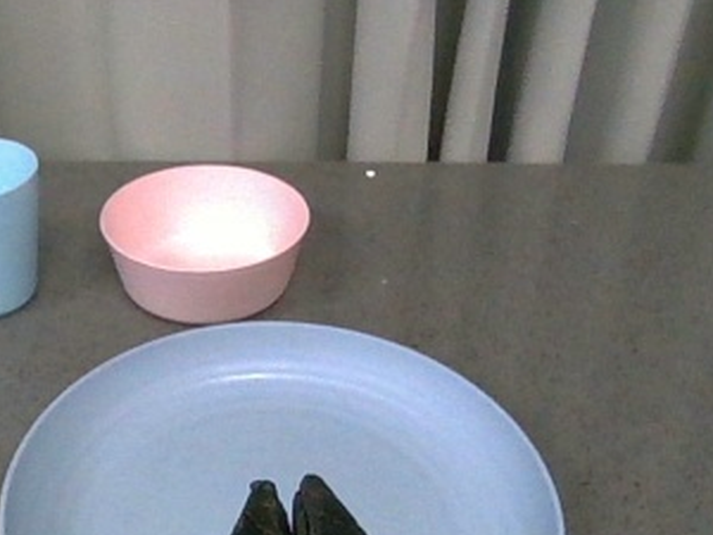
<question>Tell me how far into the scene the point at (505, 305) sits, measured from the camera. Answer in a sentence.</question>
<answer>It's about 558 millimetres away.</answer>
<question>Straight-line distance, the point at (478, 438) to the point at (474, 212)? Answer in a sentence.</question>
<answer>That's roughly 252 millimetres.</answer>
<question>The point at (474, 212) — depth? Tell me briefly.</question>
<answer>Around 649 millimetres.</answer>
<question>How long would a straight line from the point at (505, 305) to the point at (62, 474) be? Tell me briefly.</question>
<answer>Just about 276 millimetres.</answer>
